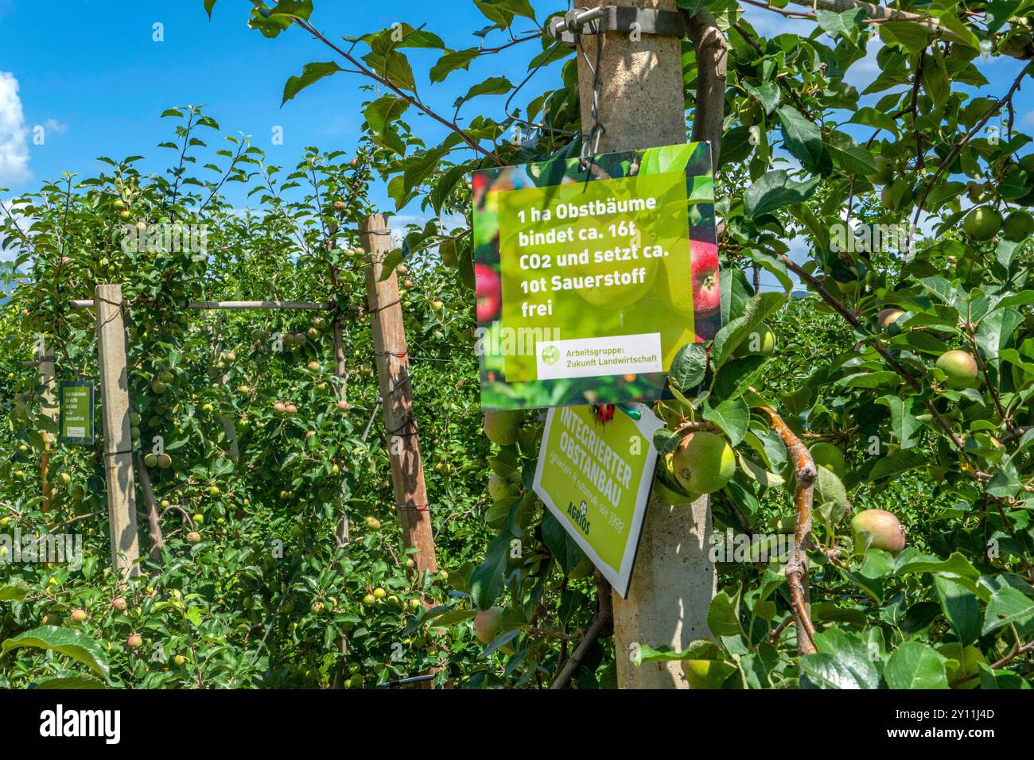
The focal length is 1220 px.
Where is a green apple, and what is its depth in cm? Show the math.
Position in the image: (703, 463)
Edges: (672, 463), (735, 461)
Size in the image = sqrt((735 - 672)^2 + (463 - 461)^2) = 63 px
Physical size: about 5.6 cm
Depth = focal length * physical size / size in the image = 1220 * 5.6 / 63 = 108.4 cm
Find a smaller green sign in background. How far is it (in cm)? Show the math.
Position in the image: (600, 483)
Edges: (588, 406), (623, 597)
Size in the image = sqrt((623 - 588)^2 + (597 - 406)^2) = 194 px
Physical size: about 19.6 cm
Depth = focal length * physical size / size in the image = 1220 * 19.6 / 194 = 123.3 cm
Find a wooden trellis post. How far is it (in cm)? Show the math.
Position in the image: (396, 394)
Edges: (371, 217), (421, 571)
Size in the image = sqrt((421 - 371)^2 + (571 - 217)^2) = 358 px
Physical size: about 82.1 cm
Depth = focal length * physical size / size in the image = 1220 * 82.1 / 358 = 279.8 cm
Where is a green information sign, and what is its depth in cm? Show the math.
Position in the image: (592, 275)
Edges: (487, 408), (698, 143)
Size in the image = sqrt((698 - 487)^2 + (408 - 143)^2) = 339 px
Physical size: about 31.7 cm
Depth = focal length * physical size / size in the image = 1220 * 31.7 / 339 = 114.1 cm
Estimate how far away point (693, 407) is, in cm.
110.3
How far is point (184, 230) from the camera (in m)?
3.30
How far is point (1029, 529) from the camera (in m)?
1.48
